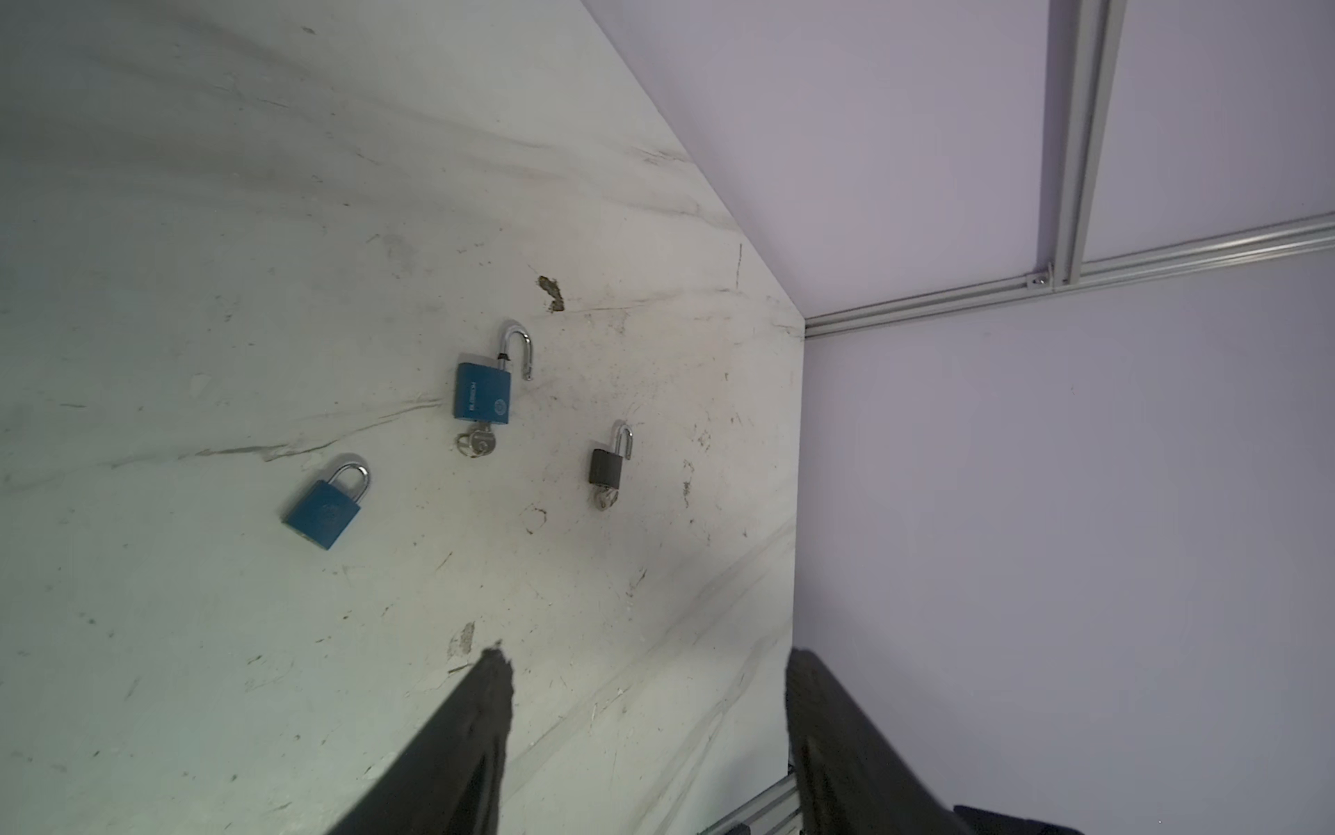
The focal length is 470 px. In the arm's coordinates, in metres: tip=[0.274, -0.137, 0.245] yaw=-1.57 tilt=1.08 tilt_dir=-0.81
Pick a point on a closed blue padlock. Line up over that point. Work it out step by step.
Closed blue padlock: pixel (324, 506)
Where the gripper would land: (265, 580)
Gap right in the image ~ 0.017 m
Gap up in the image ~ 0.032 m
Image right, in the arm's axes = (cos(yaw), sin(yaw)) = (cos(-1.57), sin(-1.57)) = (0.001, -1.000)
Image up, in the arm's axes = (-sin(yaw), cos(yaw)) = (1.000, 0.001)
Move = gap right * image right + gap up * image up = 0.017 * (0.001, -1.000) + 0.032 * (1.000, 0.001) = (0.032, -0.017) m
Goal = tip + move = (0.274, -0.137) + (0.032, -0.017) = (0.306, -0.154) m
Length of the move = sqrt(0.032**2 + (-0.017)**2) = 0.036 m
Already lined up (within 0.02 m)? 0.036 >= 0.02, so no
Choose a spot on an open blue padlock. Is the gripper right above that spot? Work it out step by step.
Open blue padlock: pixel (484, 392)
Where the gripper would land: (265, 580)
Gap right in the image ~ 0.100 m
Gap up in the image ~ 0.102 m
Image right, in the arm's axes = (cos(yaw), sin(yaw)) = (cos(-1.57), sin(-1.57)) = (0.001, -1.000)
Image up, in the arm's axes = (-sin(yaw), cos(yaw)) = (1.000, 0.001)
Move = gap right * image right + gap up * image up = 0.100 * (0.001, -1.000) + 0.102 * (1.000, 0.001) = (0.102, -0.100) m
Goal = tip + move = (0.274, -0.137) + (0.102, -0.100) = (0.376, -0.237) m
Length of the move = sqrt(0.102**2 + (-0.100)**2) = 0.143 m
Lined up (within 0.02 m)? 0.143 >= 0.02, so no
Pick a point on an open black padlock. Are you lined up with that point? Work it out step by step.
Open black padlock: pixel (608, 467)
Where the gripper would land: (265, 580)
Gap right in the image ~ 0.231 m
Gap up in the image ~ 0.064 m
Image right, in the arm's axes = (cos(yaw), sin(yaw)) = (cos(-1.57), sin(-1.57)) = (0.001, -1.000)
Image up, in the arm's axes = (-sin(yaw), cos(yaw)) = (1.000, 0.001)
Move = gap right * image right + gap up * image up = 0.231 * (0.001, -1.000) + 0.064 * (1.000, 0.001) = (0.064, -0.231) m
Goal = tip + move = (0.274, -0.137) + (0.064, -0.231) = (0.338, -0.368) m
Length of the move = sqrt(0.064**2 + (-0.231)**2) = 0.240 m
Lined up (within 0.02 m)? 0.240 >= 0.02, so no
